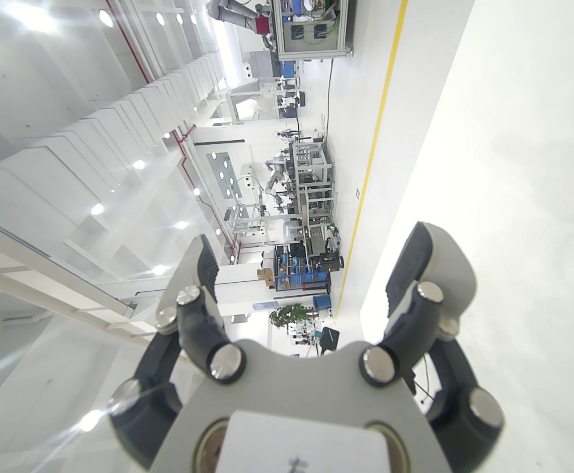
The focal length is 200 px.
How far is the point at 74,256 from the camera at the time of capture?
9.167 feet

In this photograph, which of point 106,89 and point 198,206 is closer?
point 106,89

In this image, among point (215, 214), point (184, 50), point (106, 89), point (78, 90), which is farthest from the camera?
point (215, 214)

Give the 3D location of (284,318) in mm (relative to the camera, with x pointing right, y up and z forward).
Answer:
(-566, -2783, 5703)

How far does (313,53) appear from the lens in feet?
8.161

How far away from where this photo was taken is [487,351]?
0.253m

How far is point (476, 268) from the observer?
26.1 cm

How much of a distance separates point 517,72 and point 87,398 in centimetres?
612.1

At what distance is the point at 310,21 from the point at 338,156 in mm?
1893

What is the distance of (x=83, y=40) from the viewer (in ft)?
8.706

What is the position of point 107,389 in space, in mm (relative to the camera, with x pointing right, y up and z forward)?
(-3697, -3163, 3734)

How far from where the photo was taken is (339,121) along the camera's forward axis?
11.541 feet

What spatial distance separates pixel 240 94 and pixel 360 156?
3.539m

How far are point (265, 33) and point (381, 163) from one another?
236.0cm

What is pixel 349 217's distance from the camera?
338.4cm

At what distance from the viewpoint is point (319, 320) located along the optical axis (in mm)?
5940

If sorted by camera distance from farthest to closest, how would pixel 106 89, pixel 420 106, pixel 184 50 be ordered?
pixel 184 50 → pixel 106 89 → pixel 420 106

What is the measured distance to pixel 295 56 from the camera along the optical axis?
2.505m

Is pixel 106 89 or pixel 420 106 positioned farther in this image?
pixel 106 89

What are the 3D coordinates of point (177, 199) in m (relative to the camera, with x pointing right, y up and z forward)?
(-3.049, 0.531, 4.780)

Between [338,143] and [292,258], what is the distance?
3194 millimetres

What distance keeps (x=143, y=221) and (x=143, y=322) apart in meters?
2.362

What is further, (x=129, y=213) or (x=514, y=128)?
(x=129, y=213)
